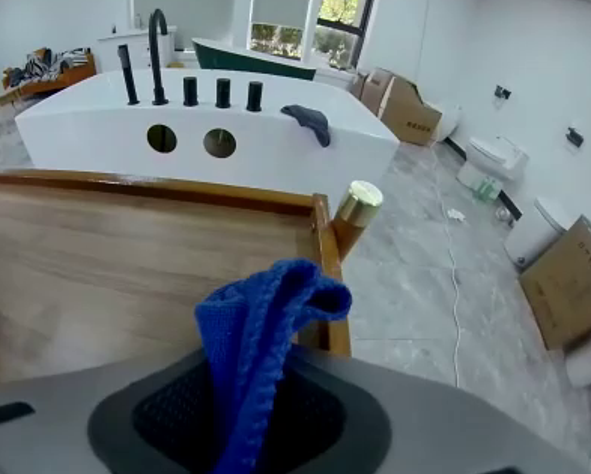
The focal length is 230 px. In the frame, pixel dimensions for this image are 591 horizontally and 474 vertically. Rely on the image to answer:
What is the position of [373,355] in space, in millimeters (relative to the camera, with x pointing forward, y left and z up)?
(830, -312, -449)

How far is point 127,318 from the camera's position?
10.8 cm

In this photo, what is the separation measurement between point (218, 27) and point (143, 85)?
2.904 meters

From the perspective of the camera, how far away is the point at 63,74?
173.9 cm

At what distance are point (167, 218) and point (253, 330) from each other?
12.7 cm

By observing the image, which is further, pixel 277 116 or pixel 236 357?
pixel 277 116

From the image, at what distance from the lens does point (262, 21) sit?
255.9 centimetres

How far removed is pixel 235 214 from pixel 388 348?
36.58 inches

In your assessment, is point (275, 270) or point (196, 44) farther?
point (196, 44)

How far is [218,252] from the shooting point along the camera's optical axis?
15.3cm

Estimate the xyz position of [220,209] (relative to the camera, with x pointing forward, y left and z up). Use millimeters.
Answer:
(177, 60, 22)

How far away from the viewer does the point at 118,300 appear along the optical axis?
112mm

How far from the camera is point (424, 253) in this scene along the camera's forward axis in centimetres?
130.1

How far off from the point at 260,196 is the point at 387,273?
1.082 m

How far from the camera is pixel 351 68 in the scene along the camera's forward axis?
10.627 feet

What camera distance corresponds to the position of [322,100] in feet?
2.965

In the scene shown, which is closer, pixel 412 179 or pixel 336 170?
pixel 336 170

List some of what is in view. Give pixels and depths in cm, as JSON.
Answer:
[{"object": "blue cloth", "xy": [259, 337], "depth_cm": 7.6}]
